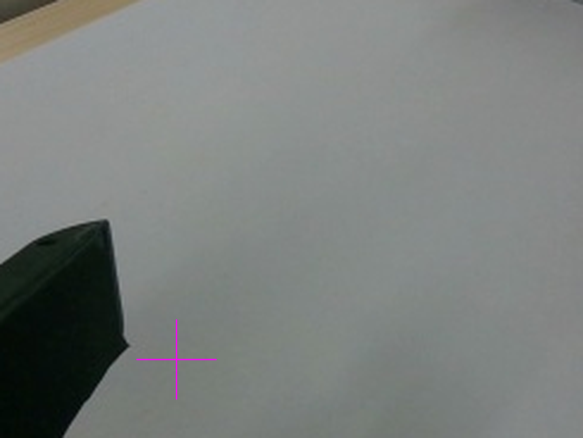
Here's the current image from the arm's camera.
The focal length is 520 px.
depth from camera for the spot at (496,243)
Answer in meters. Roughly 0.219 meters.
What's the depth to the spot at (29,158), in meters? Roughly 0.277 meters.
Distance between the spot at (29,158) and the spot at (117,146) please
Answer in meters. Roughly 0.045 meters.
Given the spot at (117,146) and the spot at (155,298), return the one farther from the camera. The spot at (117,146).
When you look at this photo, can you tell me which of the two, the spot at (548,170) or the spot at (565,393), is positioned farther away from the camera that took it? The spot at (548,170).
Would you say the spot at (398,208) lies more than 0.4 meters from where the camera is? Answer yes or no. No.
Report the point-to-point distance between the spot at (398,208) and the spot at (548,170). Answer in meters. Roughly 0.079 meters.
